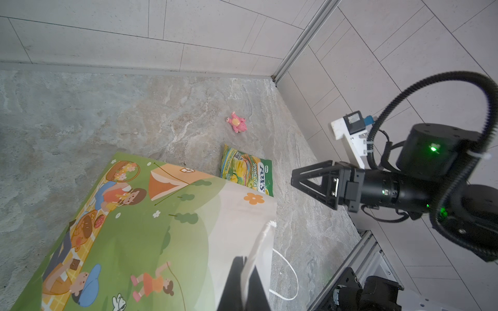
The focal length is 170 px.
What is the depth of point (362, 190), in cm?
27.5
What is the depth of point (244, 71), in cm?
69.7
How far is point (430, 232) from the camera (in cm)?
53.6
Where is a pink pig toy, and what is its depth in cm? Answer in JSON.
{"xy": [237, 122], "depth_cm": 54.0}
